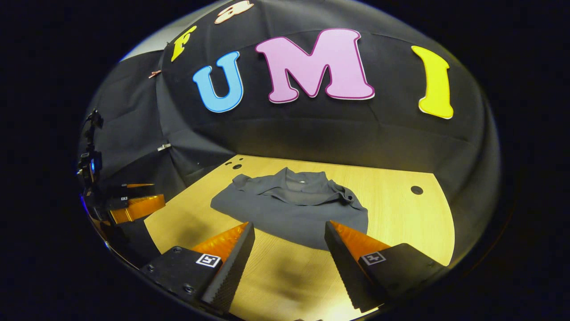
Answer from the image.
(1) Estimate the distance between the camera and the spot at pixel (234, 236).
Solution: It's 10.7 centimeters away.
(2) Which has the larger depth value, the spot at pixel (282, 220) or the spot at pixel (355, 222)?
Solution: The spot at pixel (282, 220) is further.
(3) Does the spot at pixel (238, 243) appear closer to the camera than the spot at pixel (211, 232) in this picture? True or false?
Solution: true
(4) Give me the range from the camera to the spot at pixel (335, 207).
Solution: Around 36.5 centimeters.
